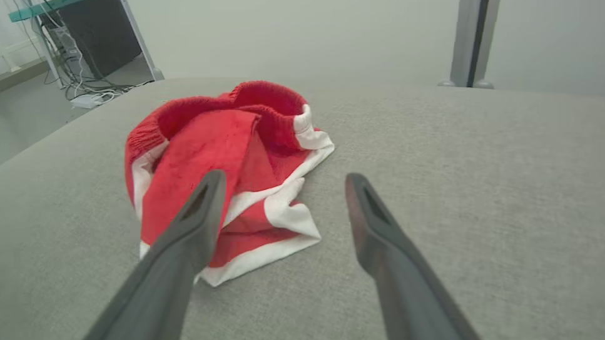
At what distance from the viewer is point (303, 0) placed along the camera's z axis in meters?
0.671

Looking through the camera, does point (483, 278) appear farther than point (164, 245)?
Yes

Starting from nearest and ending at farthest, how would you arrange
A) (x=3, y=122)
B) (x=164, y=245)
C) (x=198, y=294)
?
(x=164, y=245) → (x=198, y=294) → (x=3, y=122)

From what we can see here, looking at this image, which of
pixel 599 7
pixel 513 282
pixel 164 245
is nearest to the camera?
pixel 164 245

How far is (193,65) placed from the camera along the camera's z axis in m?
0.966

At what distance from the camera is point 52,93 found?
6.430ft

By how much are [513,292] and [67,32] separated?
7.475 feet

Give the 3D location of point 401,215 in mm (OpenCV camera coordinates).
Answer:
(71, 33, 220)

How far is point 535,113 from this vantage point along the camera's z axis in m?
0.305

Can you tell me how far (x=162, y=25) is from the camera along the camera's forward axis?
3.023 ft

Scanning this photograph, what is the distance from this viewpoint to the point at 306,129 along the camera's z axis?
0.253 metres

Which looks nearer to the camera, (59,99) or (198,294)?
(198,294)

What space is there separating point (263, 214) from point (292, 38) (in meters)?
0.646

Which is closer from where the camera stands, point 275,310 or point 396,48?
point 275,310

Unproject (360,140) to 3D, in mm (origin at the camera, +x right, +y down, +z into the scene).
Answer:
(56, -29, 299)

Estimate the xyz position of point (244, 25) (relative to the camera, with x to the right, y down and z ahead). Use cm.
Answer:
(-15.4, -38.1, 78.3)

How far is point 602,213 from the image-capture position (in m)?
0.198

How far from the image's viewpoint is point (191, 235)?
76 mm

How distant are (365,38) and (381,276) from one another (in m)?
0.671

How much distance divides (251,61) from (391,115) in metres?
0.622

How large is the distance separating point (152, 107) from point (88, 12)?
6.162 feet

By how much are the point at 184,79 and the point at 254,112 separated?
40.7 cm

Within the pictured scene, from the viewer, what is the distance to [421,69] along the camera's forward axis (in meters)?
0.646
